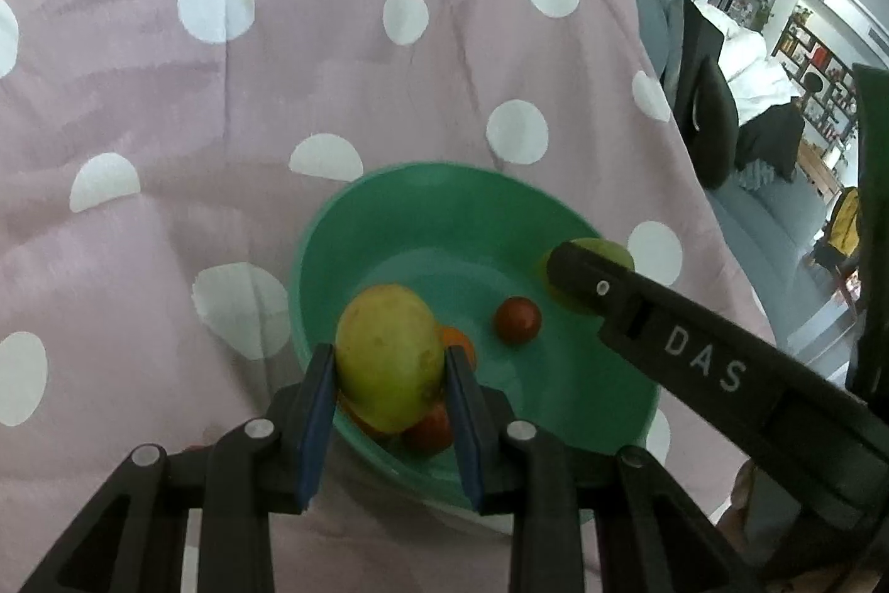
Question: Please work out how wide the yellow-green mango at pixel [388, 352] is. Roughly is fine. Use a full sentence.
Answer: The physical width of the yellow-green mango at pixel [388, 352] comes out to 3 cm.

